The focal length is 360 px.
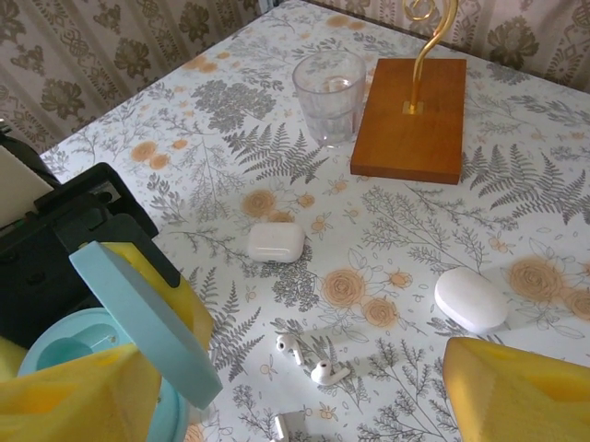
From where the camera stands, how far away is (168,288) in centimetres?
13.1

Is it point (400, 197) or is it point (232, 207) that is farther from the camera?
point (232, 207)

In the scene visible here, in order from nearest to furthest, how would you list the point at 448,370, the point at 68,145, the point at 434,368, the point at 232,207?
the point at 448,370
the point at 434,368
the point at 232,207
the point at 68,145

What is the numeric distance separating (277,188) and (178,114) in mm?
240

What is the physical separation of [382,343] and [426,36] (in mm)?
500

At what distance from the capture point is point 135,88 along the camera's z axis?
692 millimetres

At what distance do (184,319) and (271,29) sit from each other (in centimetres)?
66.4

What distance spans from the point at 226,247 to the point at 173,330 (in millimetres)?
317

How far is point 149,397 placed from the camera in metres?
0.089

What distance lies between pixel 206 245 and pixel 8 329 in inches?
10.69

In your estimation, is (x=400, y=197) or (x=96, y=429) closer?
(x=96, y=429)

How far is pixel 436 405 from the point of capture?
0.924 feet

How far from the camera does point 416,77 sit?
41.5 centimetres

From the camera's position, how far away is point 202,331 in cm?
13.5

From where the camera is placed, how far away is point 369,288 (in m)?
0.346

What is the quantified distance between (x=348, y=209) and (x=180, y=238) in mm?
198

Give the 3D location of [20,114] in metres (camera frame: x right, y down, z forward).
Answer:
(-0.457, -0.175, 0.587)

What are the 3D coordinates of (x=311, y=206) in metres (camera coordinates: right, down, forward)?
(0.015, -0.016, 0.414)

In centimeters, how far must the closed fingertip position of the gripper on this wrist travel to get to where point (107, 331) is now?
6.6

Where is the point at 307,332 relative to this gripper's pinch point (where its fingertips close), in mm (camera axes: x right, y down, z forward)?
(8, 68, 239)

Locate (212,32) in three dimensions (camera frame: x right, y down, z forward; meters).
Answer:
(-0.176, -0.388, 0.736)

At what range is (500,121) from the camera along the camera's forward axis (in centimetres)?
43.9

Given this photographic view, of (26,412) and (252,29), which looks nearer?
(26,412)

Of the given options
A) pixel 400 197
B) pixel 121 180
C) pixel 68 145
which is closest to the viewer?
pixel 121 180

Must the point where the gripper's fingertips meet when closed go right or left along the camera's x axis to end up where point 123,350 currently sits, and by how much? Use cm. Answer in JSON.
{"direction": "left", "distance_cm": 4.3}

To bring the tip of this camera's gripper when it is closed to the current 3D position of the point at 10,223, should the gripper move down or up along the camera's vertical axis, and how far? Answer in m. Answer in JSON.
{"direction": "up", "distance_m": 0.035}

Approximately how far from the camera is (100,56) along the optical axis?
0.621m
